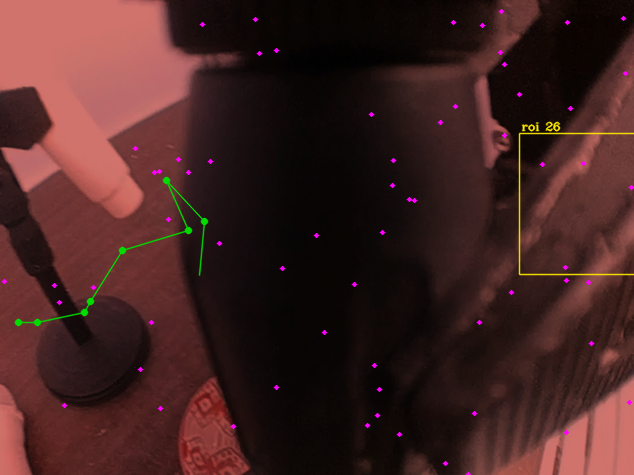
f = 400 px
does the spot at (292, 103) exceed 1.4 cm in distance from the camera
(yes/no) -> Yes.
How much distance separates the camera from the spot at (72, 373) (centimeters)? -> 26.7 cm.
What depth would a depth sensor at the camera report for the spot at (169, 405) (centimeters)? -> 27.5 cm.
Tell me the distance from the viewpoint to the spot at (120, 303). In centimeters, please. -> 32.8 cm.
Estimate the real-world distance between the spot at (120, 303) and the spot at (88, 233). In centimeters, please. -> 14.4 cm.
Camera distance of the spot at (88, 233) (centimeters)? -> 41.8 cm.
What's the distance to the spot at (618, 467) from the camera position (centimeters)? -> 22.6 cm.
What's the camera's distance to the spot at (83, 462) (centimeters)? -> 22.9 cm.
